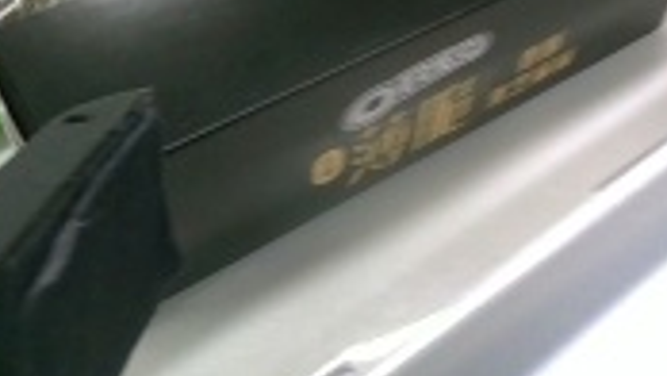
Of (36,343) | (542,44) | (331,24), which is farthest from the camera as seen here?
(542,44)

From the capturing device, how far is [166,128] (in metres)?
0.17

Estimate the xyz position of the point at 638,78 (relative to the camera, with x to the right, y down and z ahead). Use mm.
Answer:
(94, -34, 249)

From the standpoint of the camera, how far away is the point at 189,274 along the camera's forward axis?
0.20 metres

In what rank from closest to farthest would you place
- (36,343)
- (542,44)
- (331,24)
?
(36,343)
(331,24)
(542,44)

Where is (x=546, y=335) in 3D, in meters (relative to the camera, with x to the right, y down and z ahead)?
(0.051, 0.035, 0.203)

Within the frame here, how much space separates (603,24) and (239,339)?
0.13 meters

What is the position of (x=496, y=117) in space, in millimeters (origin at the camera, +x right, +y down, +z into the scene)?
(47, -20, 235)

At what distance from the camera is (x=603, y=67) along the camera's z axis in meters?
0.25

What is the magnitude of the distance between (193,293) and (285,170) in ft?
0.13

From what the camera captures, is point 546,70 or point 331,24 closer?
point 331,24

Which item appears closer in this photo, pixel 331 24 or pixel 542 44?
pixel 331 24

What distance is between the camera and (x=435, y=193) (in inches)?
8.85

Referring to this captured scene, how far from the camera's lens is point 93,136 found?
82 millimetres

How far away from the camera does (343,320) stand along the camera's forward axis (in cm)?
20.5

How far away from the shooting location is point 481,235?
21.8 centimetres

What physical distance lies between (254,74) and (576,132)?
4.26 inches

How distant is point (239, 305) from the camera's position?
0.678 ft

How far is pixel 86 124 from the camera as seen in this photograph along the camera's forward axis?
0.09 metres

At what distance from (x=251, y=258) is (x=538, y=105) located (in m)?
0.10

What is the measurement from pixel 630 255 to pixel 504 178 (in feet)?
0.13

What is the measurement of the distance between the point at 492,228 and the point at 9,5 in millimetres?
144

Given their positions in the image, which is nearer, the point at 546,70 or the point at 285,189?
the point at 285,189
